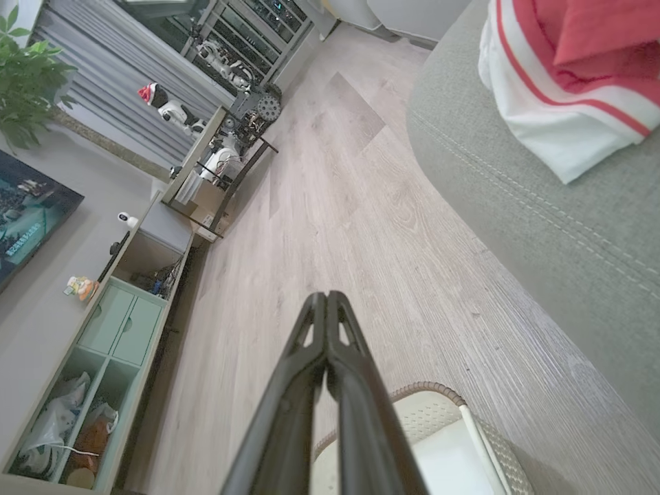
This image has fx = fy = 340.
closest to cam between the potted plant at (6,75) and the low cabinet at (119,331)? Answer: the low cabinet
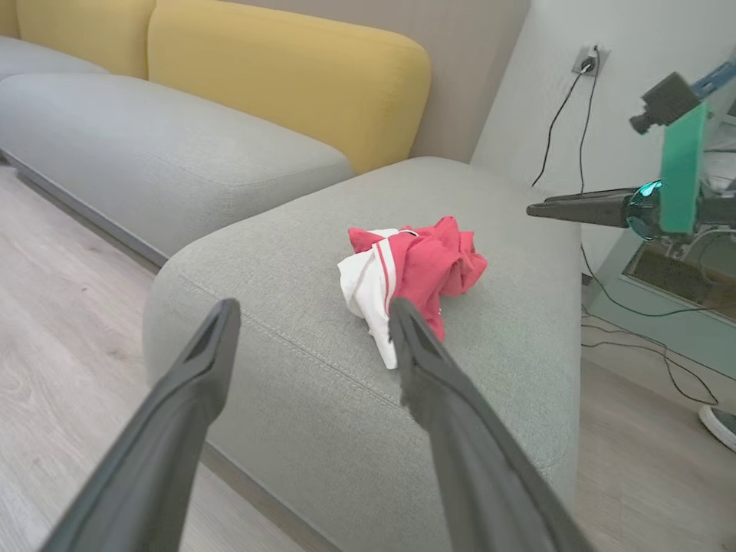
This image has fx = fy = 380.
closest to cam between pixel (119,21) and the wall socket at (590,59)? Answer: the wall socket at (590,59)
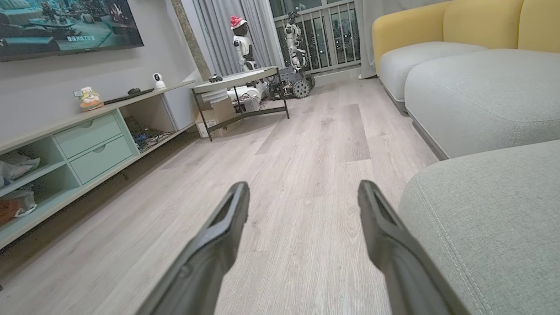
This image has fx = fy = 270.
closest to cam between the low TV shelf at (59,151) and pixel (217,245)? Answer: pixel (217,245)
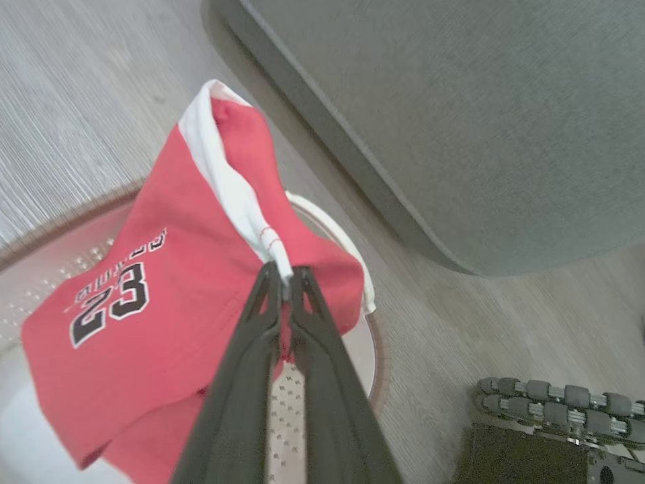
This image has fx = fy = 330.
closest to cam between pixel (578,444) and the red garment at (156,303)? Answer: the red garment at (156,303)
